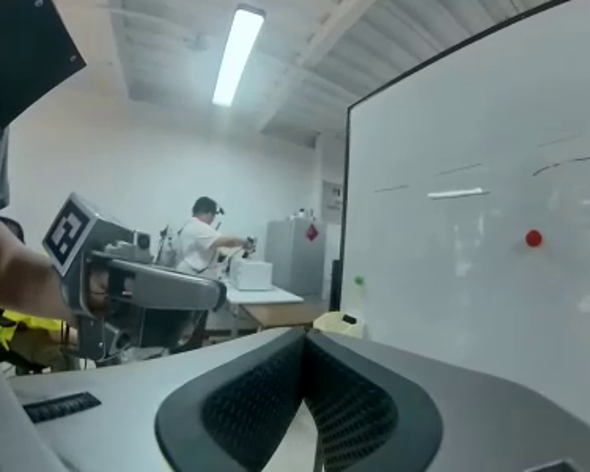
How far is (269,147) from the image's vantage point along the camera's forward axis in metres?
3.791

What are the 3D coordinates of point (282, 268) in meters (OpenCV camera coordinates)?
(-0.168, 0.430, 3.175)

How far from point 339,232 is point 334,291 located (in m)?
3.250

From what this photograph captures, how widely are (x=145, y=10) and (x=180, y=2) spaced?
0.417m

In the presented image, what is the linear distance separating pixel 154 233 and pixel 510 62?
3640mm

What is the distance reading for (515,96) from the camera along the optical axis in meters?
0.396

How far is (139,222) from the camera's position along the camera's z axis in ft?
9.601

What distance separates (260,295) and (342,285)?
167.1cm

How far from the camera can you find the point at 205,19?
1.724 meters

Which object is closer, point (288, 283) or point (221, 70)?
point (221, 70)

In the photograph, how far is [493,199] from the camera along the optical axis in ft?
1.529

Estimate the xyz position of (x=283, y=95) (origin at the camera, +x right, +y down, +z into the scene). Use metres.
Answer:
(-0.154, -1.772, 2.688)

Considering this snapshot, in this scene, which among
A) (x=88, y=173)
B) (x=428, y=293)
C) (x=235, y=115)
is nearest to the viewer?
(x=428, y=293)

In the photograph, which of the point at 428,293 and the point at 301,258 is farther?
the point at 301,258

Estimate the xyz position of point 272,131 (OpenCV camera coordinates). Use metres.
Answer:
(-0.393, -1.787, 3.827)

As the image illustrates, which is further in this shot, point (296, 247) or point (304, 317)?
point (296, 247)

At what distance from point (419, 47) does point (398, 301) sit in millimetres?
2624

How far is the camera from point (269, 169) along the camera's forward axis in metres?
3.772

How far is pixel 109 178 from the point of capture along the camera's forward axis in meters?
2.737

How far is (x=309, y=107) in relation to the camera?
10.753 ft

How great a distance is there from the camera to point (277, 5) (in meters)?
1.565

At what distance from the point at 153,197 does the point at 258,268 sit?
71.56 inches

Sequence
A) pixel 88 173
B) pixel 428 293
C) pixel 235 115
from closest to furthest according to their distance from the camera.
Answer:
pixel 428 293 < pixel 88 173 < pixel 235 115
